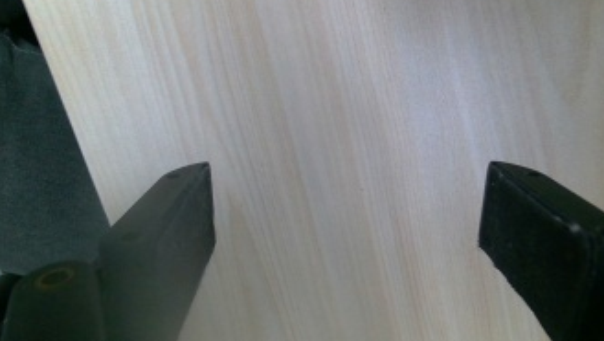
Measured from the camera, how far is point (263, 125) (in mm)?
197

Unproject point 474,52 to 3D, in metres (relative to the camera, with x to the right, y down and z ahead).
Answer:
(0.078, -0.054, 0.178)

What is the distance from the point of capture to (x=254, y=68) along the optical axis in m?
0.190

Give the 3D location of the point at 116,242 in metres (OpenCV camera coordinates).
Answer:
(-0.032, 0.012, 0.069)

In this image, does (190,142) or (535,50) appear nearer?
(535,50)

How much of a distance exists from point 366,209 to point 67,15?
0.569 feet

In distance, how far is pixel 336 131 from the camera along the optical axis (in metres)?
0.194

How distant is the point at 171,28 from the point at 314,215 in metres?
0.115

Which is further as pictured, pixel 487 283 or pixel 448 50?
pixel 487 283

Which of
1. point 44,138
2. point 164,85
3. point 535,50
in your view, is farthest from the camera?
point 44,138

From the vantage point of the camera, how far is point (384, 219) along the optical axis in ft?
0.669

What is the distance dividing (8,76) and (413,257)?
13.05 inches

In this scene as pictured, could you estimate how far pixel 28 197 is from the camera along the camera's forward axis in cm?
29.1

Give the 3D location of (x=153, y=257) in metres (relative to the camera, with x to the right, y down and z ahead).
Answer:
(-0.025, 0.015, 0.069)

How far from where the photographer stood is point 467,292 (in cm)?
21.0

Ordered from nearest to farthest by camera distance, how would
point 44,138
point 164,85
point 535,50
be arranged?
point 535,50, point 164,85, point 44,138

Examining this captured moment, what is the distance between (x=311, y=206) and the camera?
20.6cm

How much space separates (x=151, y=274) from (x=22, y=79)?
1.071 ft

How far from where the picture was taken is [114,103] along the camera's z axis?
7.92 inches

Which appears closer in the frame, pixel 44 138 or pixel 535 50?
pixel 535 50

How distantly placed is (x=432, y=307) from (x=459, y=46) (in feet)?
0.445

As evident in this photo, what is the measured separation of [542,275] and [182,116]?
16.9cm

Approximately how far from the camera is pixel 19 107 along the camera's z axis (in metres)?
0.305
